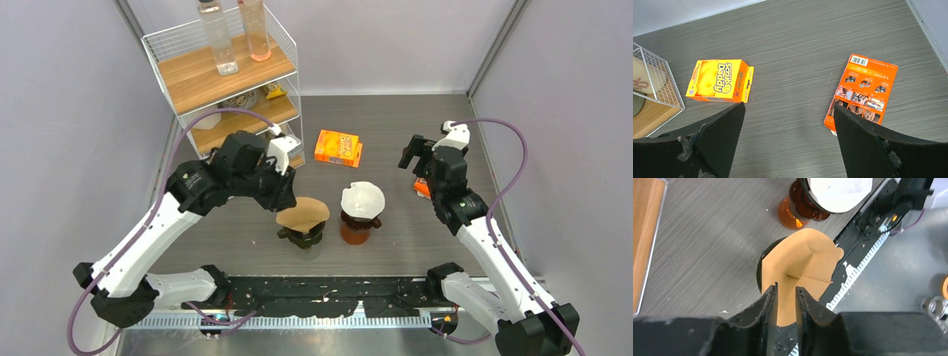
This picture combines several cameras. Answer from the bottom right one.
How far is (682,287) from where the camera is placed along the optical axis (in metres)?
0.371

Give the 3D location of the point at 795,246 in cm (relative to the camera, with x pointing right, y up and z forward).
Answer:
(0.6, 2.4, 18.6)

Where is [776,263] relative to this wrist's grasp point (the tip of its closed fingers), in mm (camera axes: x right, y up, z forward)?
(-13, 22, 37)

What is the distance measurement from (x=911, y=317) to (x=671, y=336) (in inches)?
1.93

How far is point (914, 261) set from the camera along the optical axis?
55.4 cm

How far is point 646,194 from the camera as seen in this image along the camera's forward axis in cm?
33.2

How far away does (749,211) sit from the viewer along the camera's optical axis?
400mm

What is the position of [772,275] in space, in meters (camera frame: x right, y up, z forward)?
(-0.021, -0.010, 0.188)

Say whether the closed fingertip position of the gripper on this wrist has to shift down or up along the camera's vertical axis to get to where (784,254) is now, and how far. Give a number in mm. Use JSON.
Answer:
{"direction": "up", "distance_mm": 33}

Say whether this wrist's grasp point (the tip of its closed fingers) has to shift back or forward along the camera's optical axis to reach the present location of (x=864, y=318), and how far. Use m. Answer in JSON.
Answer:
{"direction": "back", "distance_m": 0.116}

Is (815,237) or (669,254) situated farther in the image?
(669,254)

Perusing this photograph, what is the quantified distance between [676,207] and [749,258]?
0.645ft

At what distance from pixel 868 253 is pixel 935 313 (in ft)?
1.169

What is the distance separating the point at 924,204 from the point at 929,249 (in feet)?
0.916

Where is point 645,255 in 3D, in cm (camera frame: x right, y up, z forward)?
(-31.2, 2.4, 34.1)

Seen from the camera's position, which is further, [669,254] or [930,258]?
[930,258]

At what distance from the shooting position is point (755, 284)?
417 mm

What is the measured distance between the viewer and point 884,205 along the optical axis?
1.495 feet

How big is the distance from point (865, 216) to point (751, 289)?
397 millimetres

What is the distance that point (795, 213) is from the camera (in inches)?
12.88

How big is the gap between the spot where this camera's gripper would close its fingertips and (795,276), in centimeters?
4.7

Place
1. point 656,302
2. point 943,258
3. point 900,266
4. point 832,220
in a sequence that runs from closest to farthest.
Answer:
point 656,302 → point 832,220 → point 900,266 → point 943,258

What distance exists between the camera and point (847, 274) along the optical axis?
48.5cm

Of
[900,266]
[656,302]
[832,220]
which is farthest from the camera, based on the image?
[900,266]

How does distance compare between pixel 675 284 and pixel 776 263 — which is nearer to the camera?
pixel 776 263

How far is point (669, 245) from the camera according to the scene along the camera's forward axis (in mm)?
358

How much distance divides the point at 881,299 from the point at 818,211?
40.8cm
